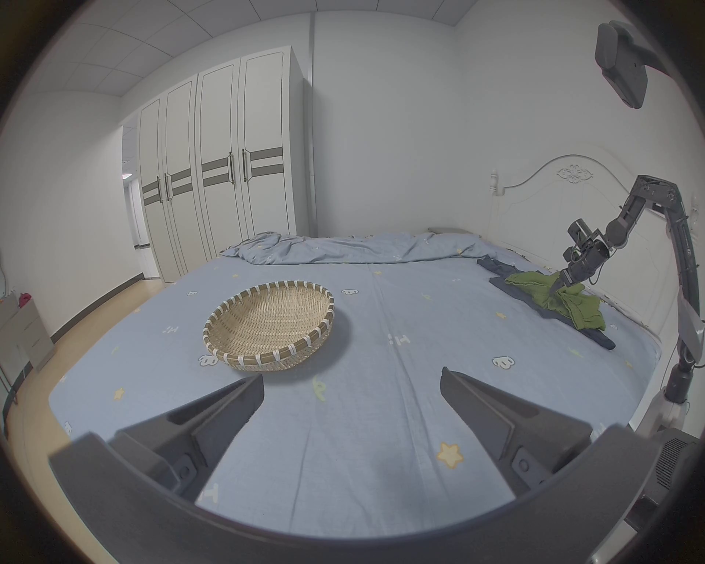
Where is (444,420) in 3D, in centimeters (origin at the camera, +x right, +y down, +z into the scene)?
(13.7, 20.4, 22.3)

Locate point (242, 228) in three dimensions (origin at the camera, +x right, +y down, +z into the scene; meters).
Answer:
(-0.844, -0.412, 1.311)

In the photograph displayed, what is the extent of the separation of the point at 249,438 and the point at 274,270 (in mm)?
677

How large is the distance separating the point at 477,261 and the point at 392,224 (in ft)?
3.647

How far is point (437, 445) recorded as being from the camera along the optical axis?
0.191 m

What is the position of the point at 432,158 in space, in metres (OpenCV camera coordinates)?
(0.783, -1.201, 1.571)

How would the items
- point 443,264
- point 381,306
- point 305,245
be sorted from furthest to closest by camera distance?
point 305,245 → point 443,264 → point 381,306

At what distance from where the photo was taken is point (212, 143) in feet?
3.330

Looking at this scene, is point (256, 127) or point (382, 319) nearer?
point (382, 319)

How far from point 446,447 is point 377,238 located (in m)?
0.992

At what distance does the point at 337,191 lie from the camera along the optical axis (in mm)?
1695

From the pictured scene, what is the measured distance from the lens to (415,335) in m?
0.405

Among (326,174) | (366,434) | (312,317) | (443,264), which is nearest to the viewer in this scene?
(366,434)

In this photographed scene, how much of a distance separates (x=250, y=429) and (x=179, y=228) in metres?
1.835

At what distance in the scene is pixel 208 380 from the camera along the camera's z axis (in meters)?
0.276

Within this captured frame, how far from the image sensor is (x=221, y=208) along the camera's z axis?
1.228m

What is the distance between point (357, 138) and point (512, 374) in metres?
1.943

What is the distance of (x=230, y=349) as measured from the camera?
33.6cm

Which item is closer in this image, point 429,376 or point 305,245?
point 429,376

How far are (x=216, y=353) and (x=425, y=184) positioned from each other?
2021 mm

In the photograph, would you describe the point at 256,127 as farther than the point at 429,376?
Yes

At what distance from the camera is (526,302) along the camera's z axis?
1.622 ft

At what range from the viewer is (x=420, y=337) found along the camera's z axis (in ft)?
1.307
